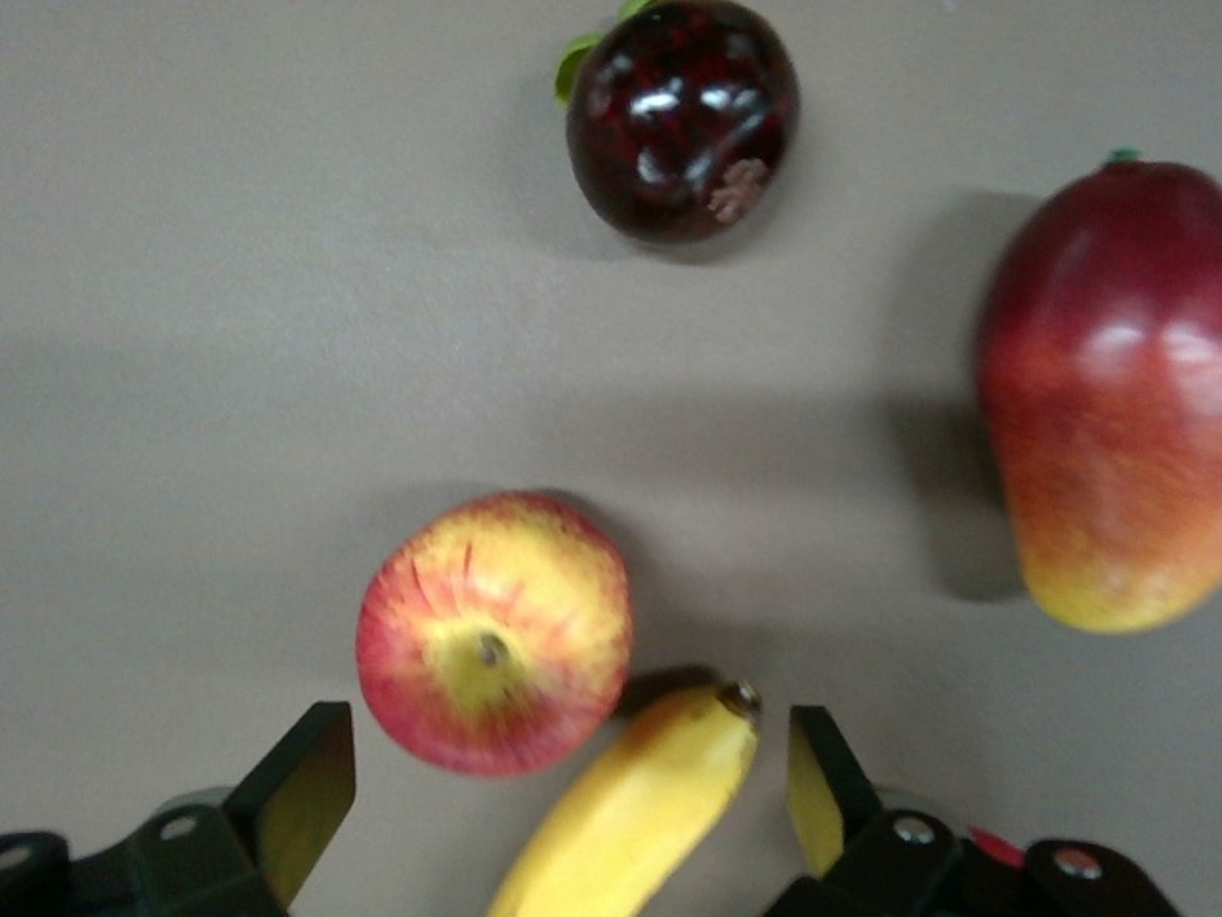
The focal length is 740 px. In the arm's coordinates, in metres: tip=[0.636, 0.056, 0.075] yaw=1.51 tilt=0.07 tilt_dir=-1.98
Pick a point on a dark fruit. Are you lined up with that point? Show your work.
Dark fruit: at (678, 115)
Where the gripper would land: (580, 712)
Gap right in the picture ≈ 0.026 m
Gap up in the picture ≈ 0.146 m
Picture right, in the arm's axes = (cos(yaw), sin(yaw)) = (cos(1.51), sin(1.51)) = (0.061, 0.998)
Picture up, in the arm's axes = (-sin(yaw), cos(yaw)) = (-0.998, 0.061)
Move = gap right × picture right + gap up × picture up = 0.026 × (0.061, 0.998) + 0.146 × (-0.998, 0.061) = (-0.144, 0.035) m
Goal = tip + move = (0.636, 0.056) + (-0.144, 0.035) = (0.492, 0.091) m
Distance to move = √((-0.144)² + 0.035²) = 0.148 m
Lined up (within 0.02 m)? 0.148 ≥ 0.02, so no
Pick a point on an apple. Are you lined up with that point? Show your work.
Apple: at (493, 631)
Where the gripper would land: (580, 712)
Gap right in the picture ≈ -0.020 m
Gap up in the picture ≈ 0.022 m
Picture right, in the arm's axes = (cos(yaw), sin(yaw)) = (cos(1.51), sin(1.51)) = (0.061, 0.998)
Picture up, in the arm's axes = (-sin(yaw), cos(yaw)) = (-0.998, 0.061)
Move = gap right × picture right + gap up × picture up = -0.020 × (0.061, 0.998) + 0.022 × (-0.998, 0.061) = (-0.023, -0.019) m
Goal = tip + move = (0.636, 0.056) + (-0.023, -0.019) = (0.613, 0.037) m
Distance to move = √((-0.023)² + (-0.019)²) = 0.030 m
Lined up (within 0.02 m)? 0.030 ≥ 0.02, so no
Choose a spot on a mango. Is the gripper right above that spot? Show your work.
Mango: at (1108, 394)
Where the gripper would land: (580, 712)
Gap right in the picture ≈ 0.127 m
Gap up in the picture ≈ 0.077 m
Picture right, in the arm's axes = (cos(yaw), sin(yaw)) = (cos(1.51), sin(1.51)) = (0.061, 0.998)
Picture up, in the arm's axes = (-sin(yaw), cos(yaw)) = (-0.998, 0.061)
Move = gap right × picture right + gap up × picture up = 0.127 × (0.061, 0.998) + 0.077 × (-0.998, 0.061) = (-0.069, 0.131) m
Goal = tip + move = (0.636, 0.056) + (-0.069, 0.131) = (0.567, 0.187) m
Distance to move = √((-0.069)² + 0.131²) = 0.148 m
Lined up (within 0.02 m)? 0.148 ≥ 0.02, so no
